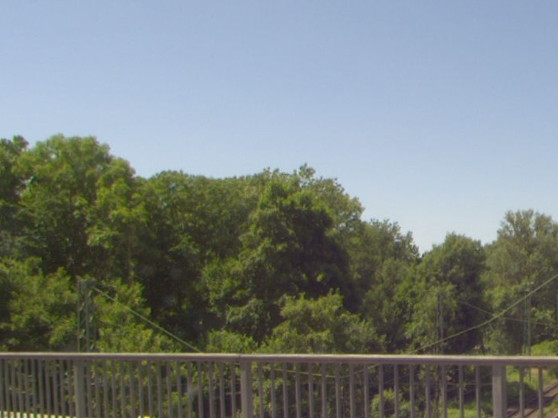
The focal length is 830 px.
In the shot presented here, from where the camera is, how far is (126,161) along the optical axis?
7259 centimetres

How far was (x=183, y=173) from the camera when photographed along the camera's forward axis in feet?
261

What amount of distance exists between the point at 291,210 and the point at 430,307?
15854mm

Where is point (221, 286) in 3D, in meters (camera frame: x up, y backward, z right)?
(-6.33, -71.56, -4.61)

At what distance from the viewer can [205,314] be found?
235 ft

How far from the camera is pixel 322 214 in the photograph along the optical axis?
248 ft

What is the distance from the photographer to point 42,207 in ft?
227

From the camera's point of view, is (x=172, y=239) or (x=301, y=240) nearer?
(x=301, y=240)

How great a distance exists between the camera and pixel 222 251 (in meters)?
76.6

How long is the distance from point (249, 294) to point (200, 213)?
11.3 m

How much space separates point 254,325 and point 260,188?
13356 millimetres

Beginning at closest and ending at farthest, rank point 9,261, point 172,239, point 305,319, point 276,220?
point 305,319 → point 9,261 → point 276,220 → point 172,239

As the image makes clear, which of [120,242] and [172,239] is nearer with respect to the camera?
[120,242]

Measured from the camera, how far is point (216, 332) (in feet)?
214

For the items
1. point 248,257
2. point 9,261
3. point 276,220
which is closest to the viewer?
point 9,261

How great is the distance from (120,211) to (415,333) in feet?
97.6

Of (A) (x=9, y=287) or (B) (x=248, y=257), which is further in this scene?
(B) (x=248, y=257)

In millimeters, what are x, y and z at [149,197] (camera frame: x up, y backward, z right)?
(791, -78206, -11075)

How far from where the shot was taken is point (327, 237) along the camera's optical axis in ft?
245

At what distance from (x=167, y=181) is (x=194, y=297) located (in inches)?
446

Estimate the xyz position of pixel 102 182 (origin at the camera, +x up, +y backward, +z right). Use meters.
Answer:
(1.67, -67.18, -12.87)

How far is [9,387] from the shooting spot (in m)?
9.36

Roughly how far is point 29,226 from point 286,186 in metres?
20.5
